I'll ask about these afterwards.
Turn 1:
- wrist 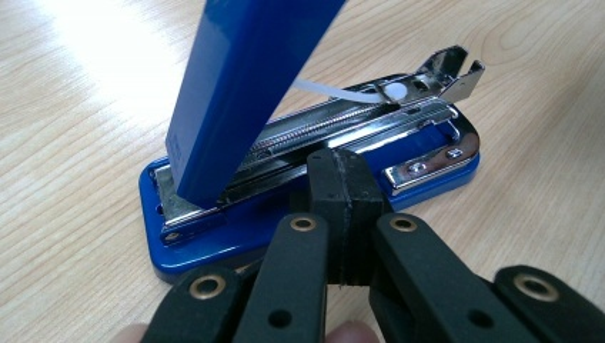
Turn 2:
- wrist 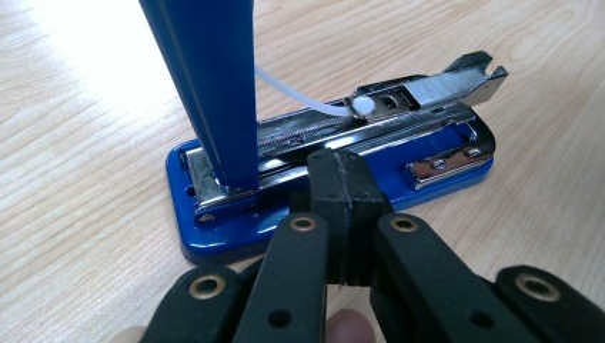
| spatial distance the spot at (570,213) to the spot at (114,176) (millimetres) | 191 |
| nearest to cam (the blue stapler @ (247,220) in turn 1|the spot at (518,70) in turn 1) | blue stapler @ (247,220) in turn 1 |
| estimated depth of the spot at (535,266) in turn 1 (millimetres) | 111 |
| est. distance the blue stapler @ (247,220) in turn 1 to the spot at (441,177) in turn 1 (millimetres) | 75 |
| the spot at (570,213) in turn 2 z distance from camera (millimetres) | 132 |
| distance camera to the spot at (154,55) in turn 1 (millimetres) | 177 |
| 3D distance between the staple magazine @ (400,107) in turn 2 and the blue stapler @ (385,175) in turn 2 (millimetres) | 26 |
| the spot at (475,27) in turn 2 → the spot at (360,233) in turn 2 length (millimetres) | 213 |
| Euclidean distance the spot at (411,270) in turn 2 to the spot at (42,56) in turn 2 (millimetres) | 202 |
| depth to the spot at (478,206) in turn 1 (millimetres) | 124 |
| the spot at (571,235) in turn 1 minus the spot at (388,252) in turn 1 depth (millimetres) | 55 |
